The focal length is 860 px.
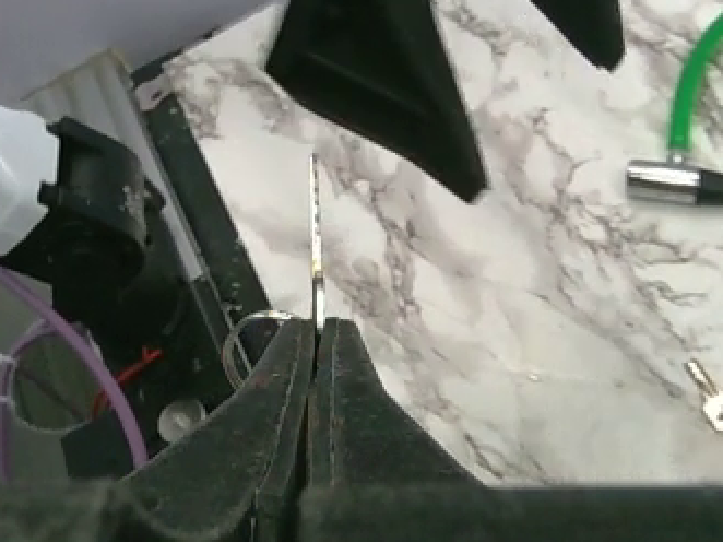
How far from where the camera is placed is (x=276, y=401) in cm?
10.5

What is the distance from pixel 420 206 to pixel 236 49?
0.24m

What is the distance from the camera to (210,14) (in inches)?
29.90

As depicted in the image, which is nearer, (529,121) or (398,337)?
(398,337)

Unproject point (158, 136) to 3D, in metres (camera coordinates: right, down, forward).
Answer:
(-0.161, -0.107, 0.677)

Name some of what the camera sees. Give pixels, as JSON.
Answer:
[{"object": "small ring", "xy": [254, 346]}, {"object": "key", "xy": [313, 224]}]

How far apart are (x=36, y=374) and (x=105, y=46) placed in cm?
31.3

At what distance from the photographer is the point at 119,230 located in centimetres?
45.2

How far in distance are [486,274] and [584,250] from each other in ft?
0.19

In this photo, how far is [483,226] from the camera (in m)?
0.54

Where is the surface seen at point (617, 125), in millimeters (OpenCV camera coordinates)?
(164, -93, 546)

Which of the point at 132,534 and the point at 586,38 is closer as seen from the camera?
the point at 132,534

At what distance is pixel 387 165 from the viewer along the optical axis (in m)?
0.58

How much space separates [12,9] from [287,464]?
2.275 feet

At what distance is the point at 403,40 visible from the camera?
25.1 cm

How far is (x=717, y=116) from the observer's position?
0.53m

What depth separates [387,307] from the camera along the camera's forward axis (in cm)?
52.5

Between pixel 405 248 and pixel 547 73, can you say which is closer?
pixel 405 248
